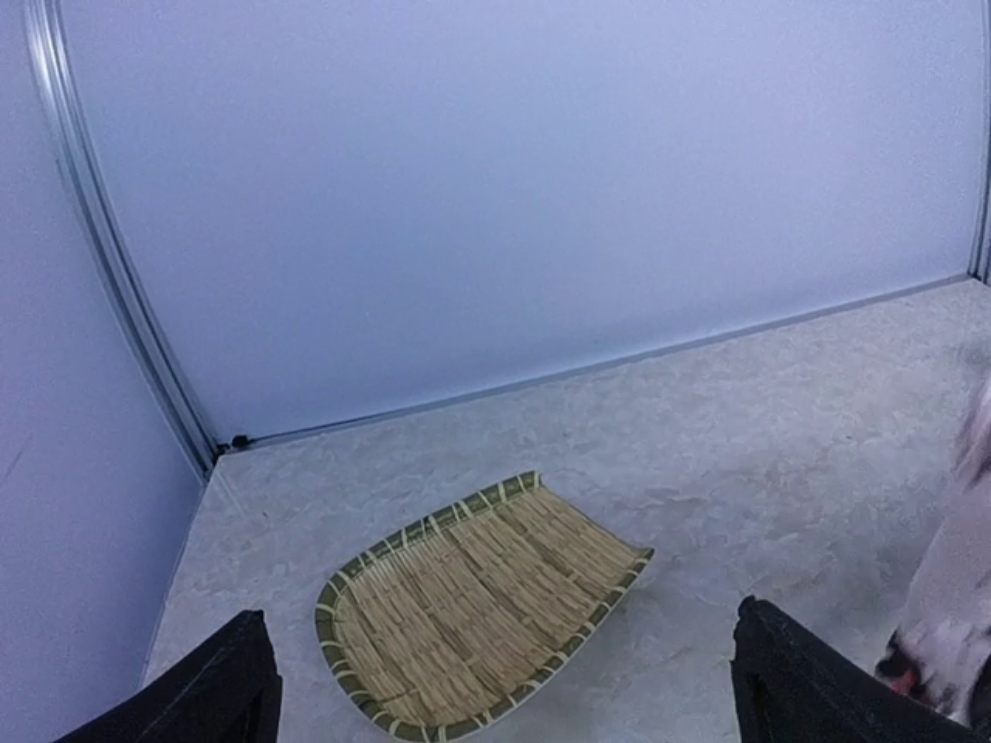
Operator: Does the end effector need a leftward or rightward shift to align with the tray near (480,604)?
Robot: left
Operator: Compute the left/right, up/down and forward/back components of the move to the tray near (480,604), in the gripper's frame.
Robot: Left 1.1 cm; down 21.6 cm; forward 18.9 cm.
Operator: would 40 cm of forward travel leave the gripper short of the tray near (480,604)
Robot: No.
